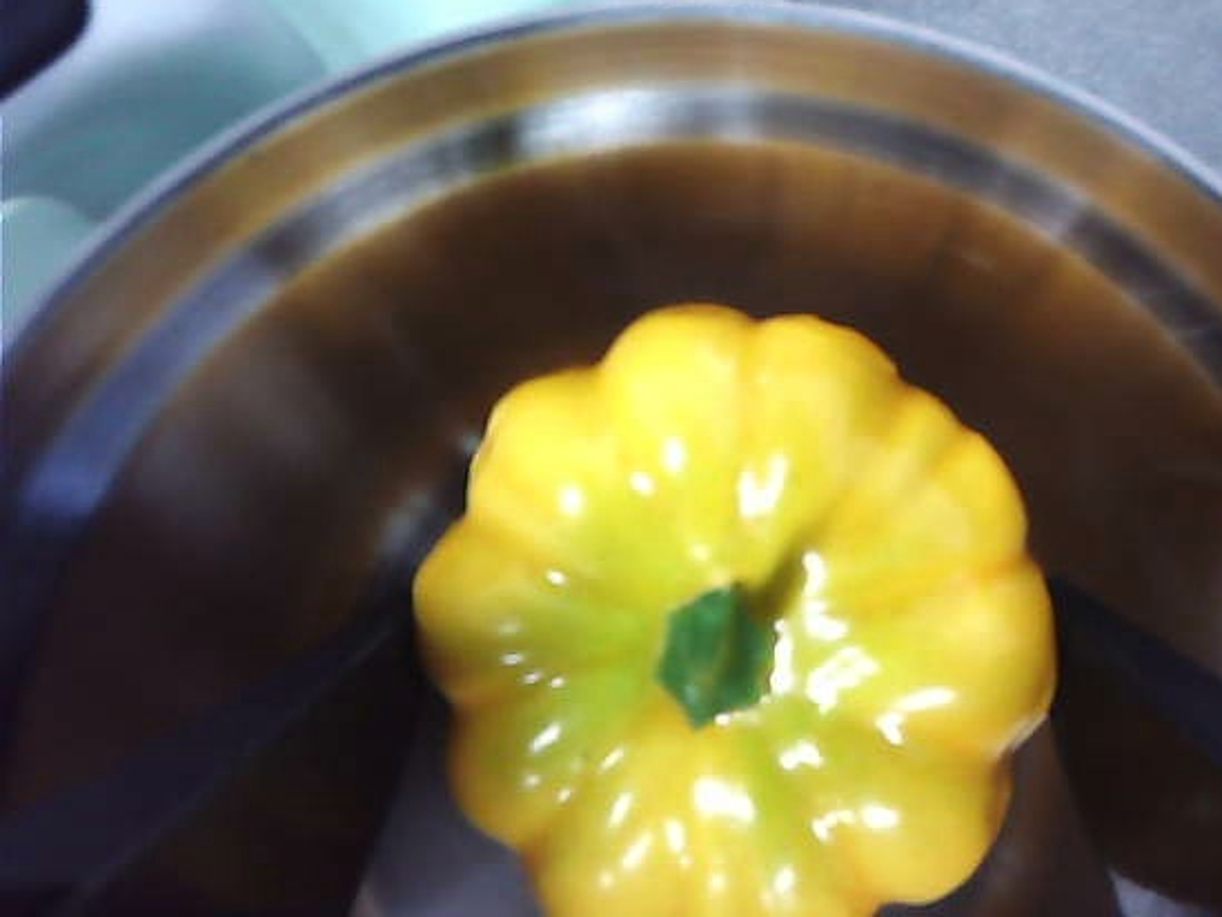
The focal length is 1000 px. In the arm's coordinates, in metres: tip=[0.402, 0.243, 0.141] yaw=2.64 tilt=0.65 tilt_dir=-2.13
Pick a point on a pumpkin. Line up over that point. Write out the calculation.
Pumpkin: at (733, 604)
Spot straight below the gripper: (738, 620)
Error right in the picture ≈ -0.003 m
Error up in the picture ≈ 0.001 m
Picture right, in the arm's axes = (cos(yaw), sin(yaw)) = (cos(2.64), sin(2.64)) = (-0.877, 0.481)
Picture up, in the arm's axes = (-sin(yaw), cos(yaw)) = (-0.481, -0.877)
Move = error right × picture right + error up × picture up = -0.003 × (-0.877, 0.481) + 0.001 × (-0.481, -0.877) = (0.002, -0.002) m
Goal = tip + move = (0.402, 0.243) + (0.002, -0.002) = (0.404, 0.241) m
Length of the move = √(0.002² + (-0.002)²) = 0.003 m
Lined up before moving (within 0.02 m)? 0.003 < 0.02, so yes
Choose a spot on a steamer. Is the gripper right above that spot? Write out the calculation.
Steamer: at (265, 386)
Spot straight below the gripper: (738, 620)
Error right in the picture ≈ -0.054 m
Error up in the picture ≈ 0.024 m
Picture right, in the arm's axes = (cos(yaw), sin(yaw)) = (cos(2.64), sin(2.64)) = (-0.877, 0.481)
Picture up, in the arm's axes = (-sin(yaw), cos(yaw)) = (-0.481, -0.877)
Move = error right × picture right + error up × picture up = -0.054 × (-0.877, 0.481) + 0.024 × (-0.481, -0.877) = (0.036, -0.047) m
Goal = tip + move = (0.402, 0.243) + (0.036, -0.047) = (0.438, 0.196) m
Length of the move = √(0.036² + (-0.047)²) = 0.059 m
Lined up (within 0.02 m)? 0.059 ≥ 0.02, so no
